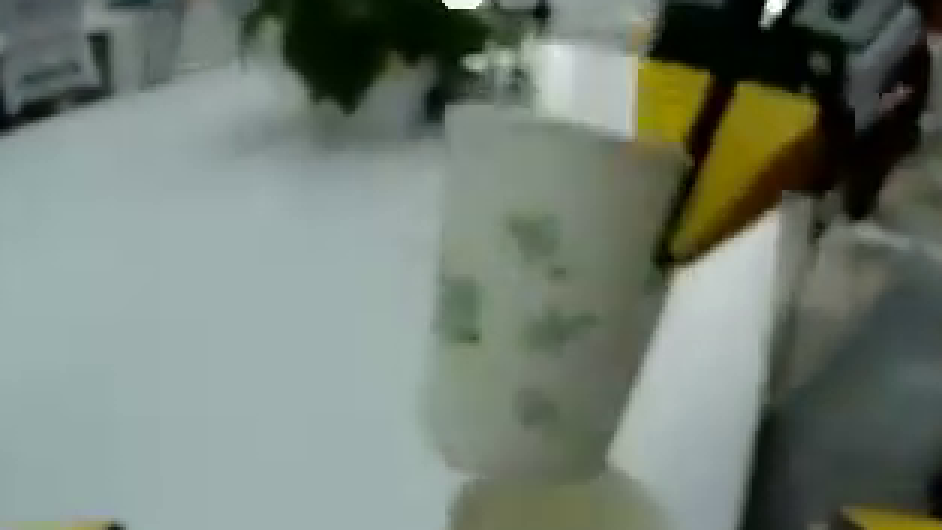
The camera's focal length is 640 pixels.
Operator: Determine the physical width of the paper cup located at [555, 206].
[A] 11.5 cm
[B] 5.4 cm
Robot: [B] 5.4 cm
